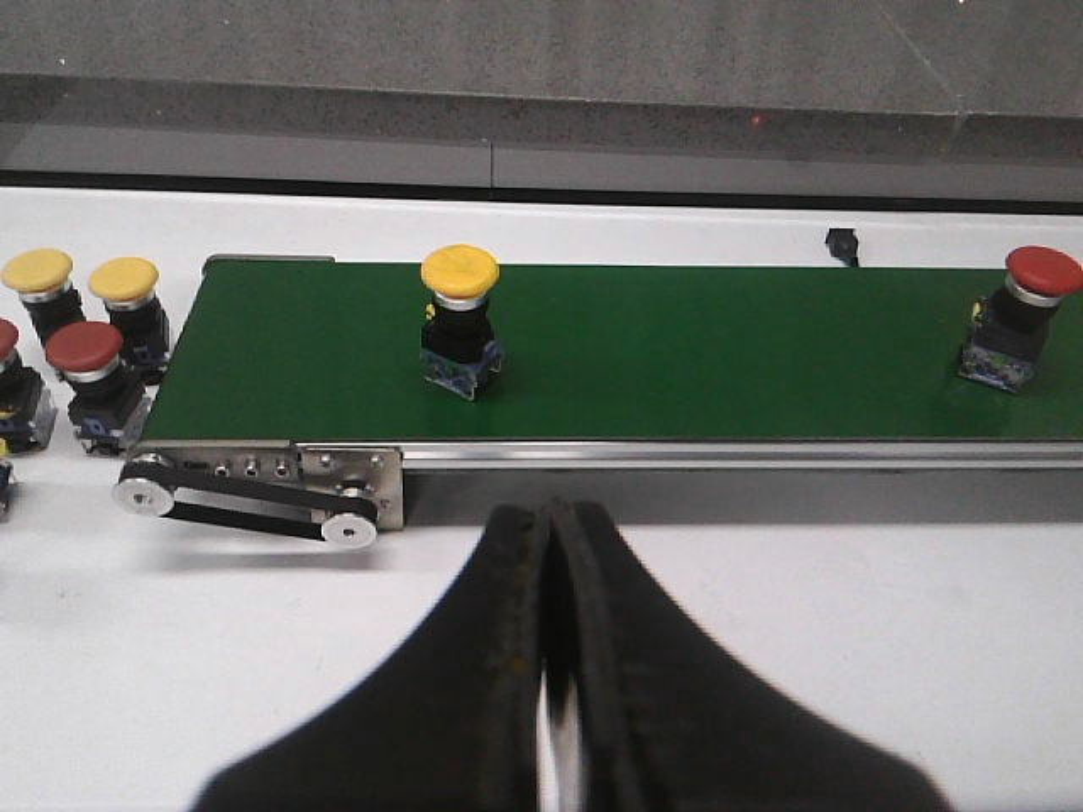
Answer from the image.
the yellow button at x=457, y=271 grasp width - 37 millimetres
